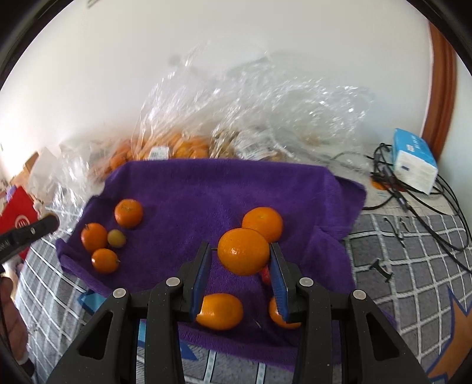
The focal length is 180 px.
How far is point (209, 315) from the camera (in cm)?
11.4
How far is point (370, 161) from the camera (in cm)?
27.0
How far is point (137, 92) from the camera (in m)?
0.311
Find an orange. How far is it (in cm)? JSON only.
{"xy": [243, 250], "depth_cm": 10.2}
